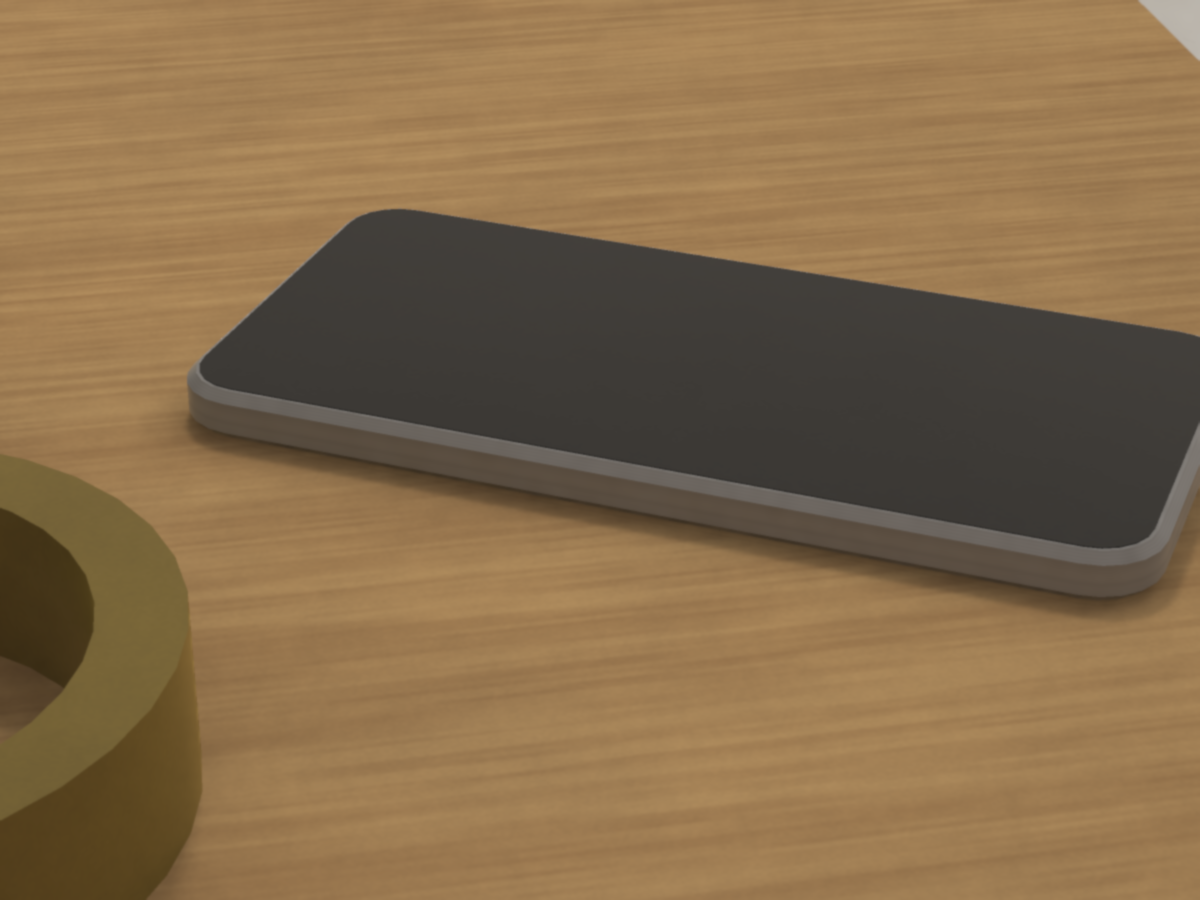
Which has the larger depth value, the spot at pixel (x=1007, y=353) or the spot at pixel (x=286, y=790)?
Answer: the spot at pixel (x=1007, y=353)
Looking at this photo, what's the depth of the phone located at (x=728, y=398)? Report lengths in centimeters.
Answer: about 43.2 cm
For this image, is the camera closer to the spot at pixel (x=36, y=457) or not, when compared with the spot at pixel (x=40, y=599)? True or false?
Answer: false
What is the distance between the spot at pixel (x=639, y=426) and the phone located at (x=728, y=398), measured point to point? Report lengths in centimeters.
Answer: about 1.6 cm
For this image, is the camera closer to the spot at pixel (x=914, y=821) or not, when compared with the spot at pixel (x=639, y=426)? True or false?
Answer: true
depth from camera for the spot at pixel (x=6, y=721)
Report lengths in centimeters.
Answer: about 37.3 cm
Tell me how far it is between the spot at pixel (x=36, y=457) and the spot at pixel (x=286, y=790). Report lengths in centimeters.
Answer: about 9.6 cm
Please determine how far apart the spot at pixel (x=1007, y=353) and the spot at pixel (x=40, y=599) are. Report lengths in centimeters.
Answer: about 15.6 cm
